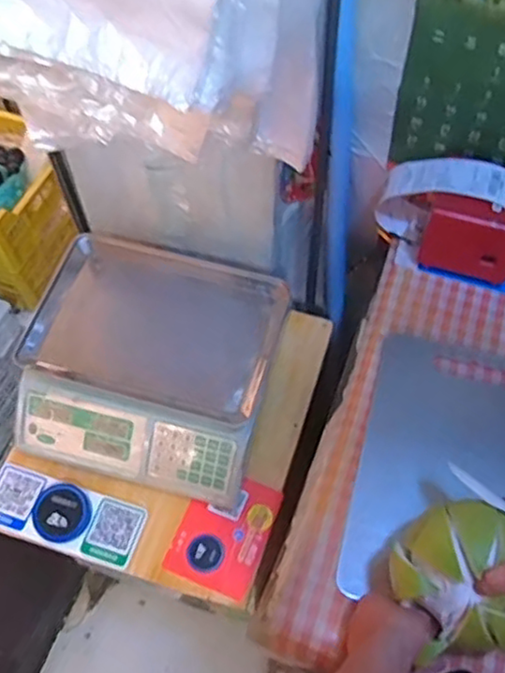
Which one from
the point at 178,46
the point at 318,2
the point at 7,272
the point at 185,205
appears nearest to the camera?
the point at 178,46

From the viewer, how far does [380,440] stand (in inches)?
31.09

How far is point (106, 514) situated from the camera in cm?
91.1

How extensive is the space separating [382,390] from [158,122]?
0.415 meters

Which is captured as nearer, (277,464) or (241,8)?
(241,8)

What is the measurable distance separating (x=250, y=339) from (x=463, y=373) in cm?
29.1

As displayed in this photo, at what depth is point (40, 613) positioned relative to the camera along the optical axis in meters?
1.459

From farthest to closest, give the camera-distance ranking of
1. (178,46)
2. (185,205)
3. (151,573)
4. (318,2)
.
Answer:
(185,205)
(151,573)
(318,2)
(178,46)

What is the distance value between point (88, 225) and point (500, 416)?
26.60 inches

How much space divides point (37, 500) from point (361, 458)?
454mm

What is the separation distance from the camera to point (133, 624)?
1.466 meters

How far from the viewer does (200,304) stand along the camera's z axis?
3.105 ft

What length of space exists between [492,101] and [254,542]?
643 millimetres

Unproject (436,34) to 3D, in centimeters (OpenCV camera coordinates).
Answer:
(21.1, -34.7, 75.9)

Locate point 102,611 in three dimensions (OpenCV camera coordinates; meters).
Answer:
(-0.338, 0.620, 1.475)

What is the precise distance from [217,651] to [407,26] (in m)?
1.228

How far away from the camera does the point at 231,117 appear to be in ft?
2.287

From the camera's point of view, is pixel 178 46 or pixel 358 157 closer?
pixel 178 46

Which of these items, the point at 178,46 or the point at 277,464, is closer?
the point at 178,46

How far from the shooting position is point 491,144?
2.765 ft

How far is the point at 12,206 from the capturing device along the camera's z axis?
123.7cm

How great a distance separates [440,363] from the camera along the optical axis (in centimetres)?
83.8

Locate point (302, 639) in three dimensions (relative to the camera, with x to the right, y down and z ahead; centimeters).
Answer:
(5.2, 31.9, 68.3)
